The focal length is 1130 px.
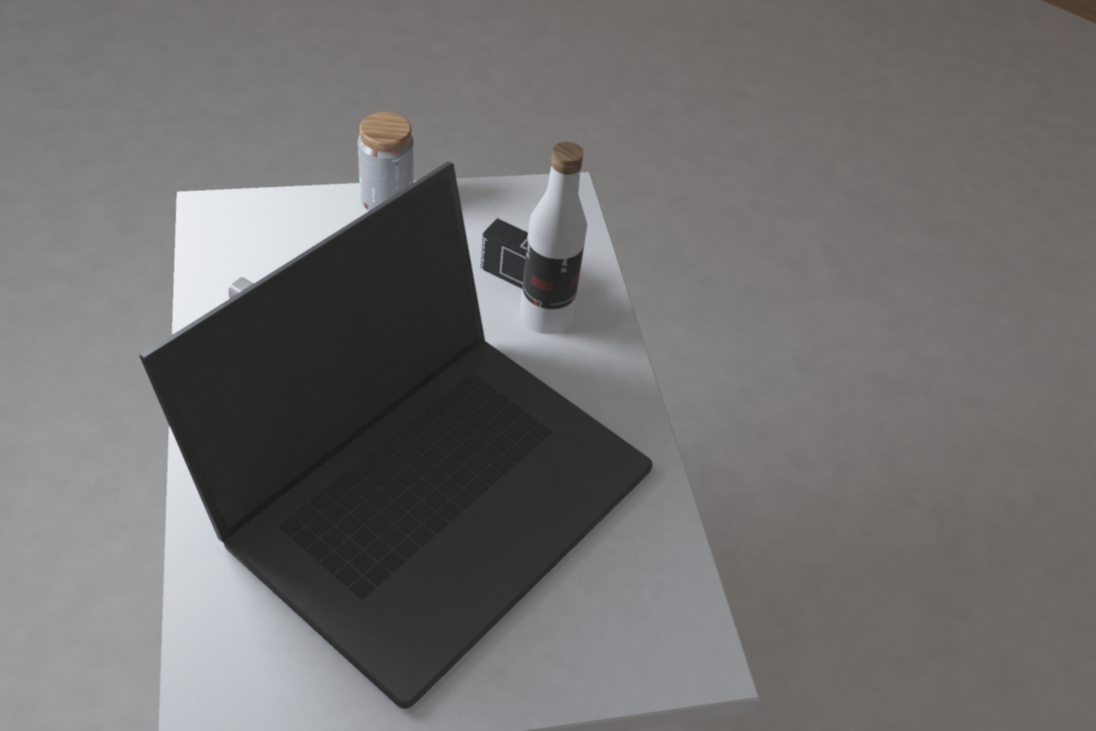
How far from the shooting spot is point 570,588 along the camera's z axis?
1.04 m

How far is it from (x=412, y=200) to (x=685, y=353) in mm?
1511

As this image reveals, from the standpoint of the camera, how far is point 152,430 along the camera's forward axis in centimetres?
223.2

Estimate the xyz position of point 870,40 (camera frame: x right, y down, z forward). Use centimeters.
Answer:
(97.6, -98.3, 341.7)

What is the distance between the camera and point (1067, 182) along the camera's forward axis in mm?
3043

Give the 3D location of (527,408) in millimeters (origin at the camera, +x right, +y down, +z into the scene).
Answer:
(-22, 45, 1163)

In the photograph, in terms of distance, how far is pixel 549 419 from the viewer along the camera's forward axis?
3.792ft

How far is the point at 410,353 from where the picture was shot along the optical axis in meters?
1.13

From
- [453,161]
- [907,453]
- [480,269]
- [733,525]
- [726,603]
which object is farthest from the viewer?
[453,161]

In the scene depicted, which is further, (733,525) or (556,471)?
(733,525)

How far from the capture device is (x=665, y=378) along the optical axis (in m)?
2.45

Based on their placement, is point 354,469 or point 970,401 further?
point 970,401

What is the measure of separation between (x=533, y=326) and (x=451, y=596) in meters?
0.35

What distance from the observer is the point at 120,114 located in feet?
9.38

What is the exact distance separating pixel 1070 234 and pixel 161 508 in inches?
90.31

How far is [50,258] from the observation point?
2511 millimetres

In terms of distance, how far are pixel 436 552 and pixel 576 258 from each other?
1.119ft
